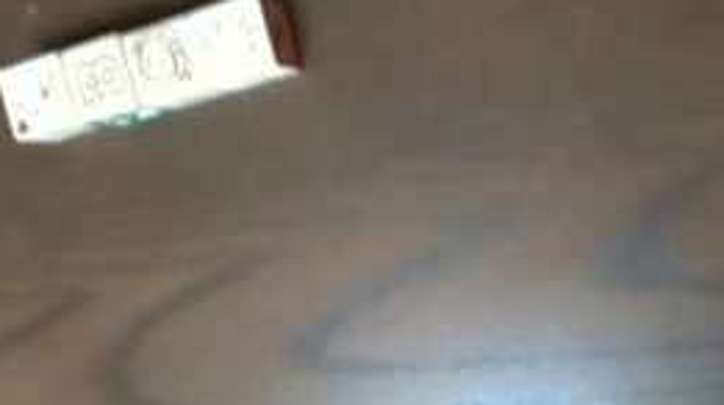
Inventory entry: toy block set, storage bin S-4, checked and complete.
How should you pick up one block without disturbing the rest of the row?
Grip an end block gently and lift slowly.
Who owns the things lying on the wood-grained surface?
I can't tell who owns them from the photo.
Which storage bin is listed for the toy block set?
Bin S-4.
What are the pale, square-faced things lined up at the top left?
They look like a row of toy blocks, one of them marked with a letter B.
How broad is the blocks at (153, 67)?
about 3.3 cm
